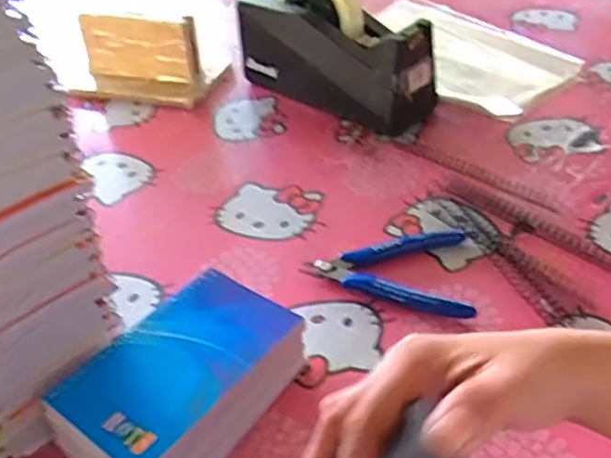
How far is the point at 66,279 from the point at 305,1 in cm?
39.5

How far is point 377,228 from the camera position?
1.735 ft

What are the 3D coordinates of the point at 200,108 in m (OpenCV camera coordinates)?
(-0.108, -0.124, 0.698)

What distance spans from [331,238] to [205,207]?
116mm

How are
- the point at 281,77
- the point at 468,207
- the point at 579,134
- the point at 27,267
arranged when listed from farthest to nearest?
the point at 281,77 > the point at 579,134 > the point at 468,207 > the point at 27,267

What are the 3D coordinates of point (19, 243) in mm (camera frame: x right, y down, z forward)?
(-141, 7, 333)

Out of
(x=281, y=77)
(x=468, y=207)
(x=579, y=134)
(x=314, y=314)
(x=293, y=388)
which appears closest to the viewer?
(x=293, y=388)

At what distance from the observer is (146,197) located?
579 mm

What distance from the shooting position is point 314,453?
297 millimetres

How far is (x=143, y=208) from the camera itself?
1.865 feet

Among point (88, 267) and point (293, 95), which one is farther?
point (293, 95)

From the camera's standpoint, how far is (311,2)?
651mm

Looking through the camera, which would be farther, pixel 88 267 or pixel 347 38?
pixel 347 38

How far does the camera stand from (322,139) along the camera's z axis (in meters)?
0.630

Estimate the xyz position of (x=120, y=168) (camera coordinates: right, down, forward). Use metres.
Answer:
(-0.167, -0.055, 0.612)

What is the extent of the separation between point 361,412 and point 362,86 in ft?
1.347

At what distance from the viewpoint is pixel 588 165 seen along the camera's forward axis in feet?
1.909

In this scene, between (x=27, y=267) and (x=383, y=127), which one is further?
(x=383, y=127)

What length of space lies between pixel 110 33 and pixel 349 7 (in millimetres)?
259

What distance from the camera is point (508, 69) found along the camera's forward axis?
730 mm

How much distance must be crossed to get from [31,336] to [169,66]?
1.356 ft

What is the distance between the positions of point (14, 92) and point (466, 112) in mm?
451

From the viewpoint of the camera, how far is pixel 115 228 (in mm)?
550
